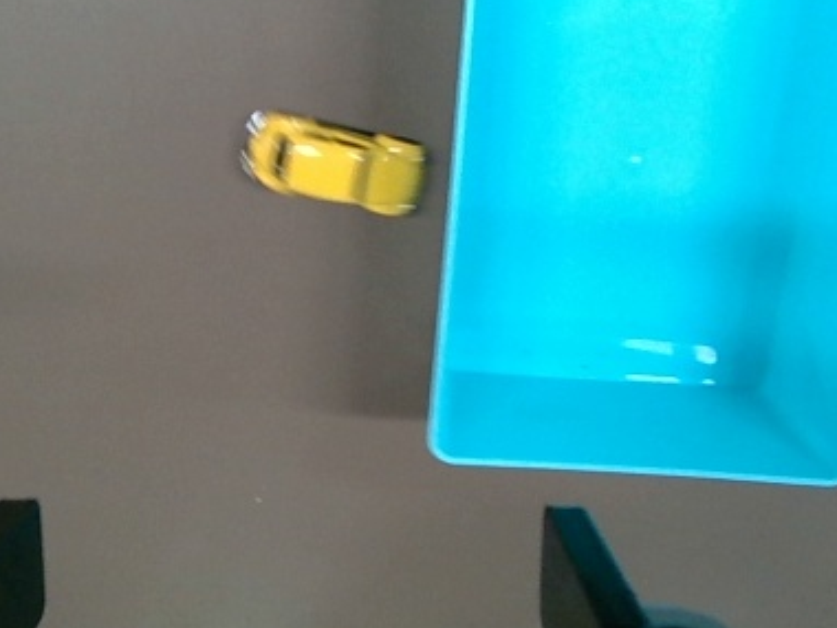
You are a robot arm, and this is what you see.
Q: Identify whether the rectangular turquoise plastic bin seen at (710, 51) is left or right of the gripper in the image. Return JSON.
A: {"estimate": "right"}
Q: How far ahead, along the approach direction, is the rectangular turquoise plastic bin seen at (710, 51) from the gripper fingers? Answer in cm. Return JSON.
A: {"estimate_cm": 36.2}
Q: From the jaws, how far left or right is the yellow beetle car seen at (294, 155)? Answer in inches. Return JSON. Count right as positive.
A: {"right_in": -0.9}
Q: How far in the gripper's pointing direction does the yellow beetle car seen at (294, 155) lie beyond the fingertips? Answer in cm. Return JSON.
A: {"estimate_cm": 35.6}
